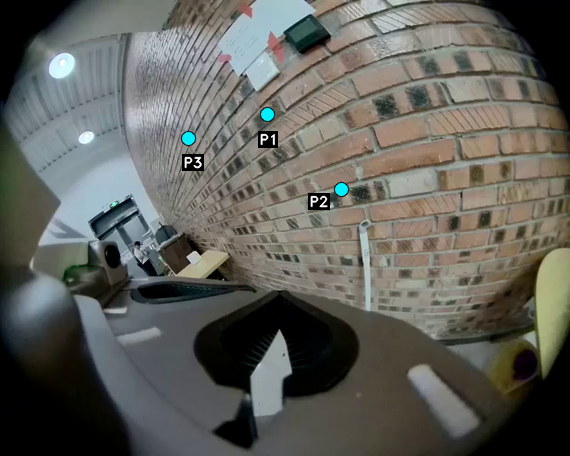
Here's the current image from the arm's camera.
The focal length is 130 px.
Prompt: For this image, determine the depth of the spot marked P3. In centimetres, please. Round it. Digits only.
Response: 57

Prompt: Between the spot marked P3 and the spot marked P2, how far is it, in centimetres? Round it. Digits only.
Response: 82

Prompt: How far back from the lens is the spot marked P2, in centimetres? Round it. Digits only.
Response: 34

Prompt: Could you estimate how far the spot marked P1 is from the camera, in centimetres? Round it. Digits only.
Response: 33

